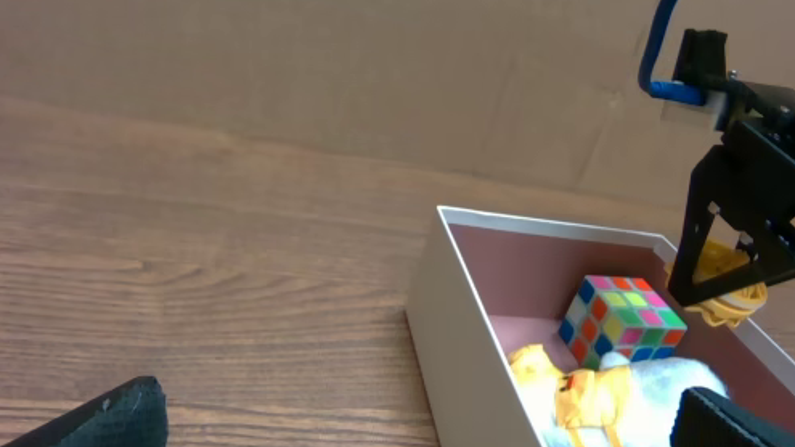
To put the white fluffy toy dead centre, is aiming the camera a bit more to the right the correct fix?
Answer: yes
If this photo were printed as a transparency, would the white fluffy toy appear on the right or left when viewed face-up?
Answer: right
To drag a selection box from the center of the colour cube at (x=622, y=320) to the center of the white fluffy toy in top-origin pixel coordinates, would the y displacement be negative or positive?
Answer: positive
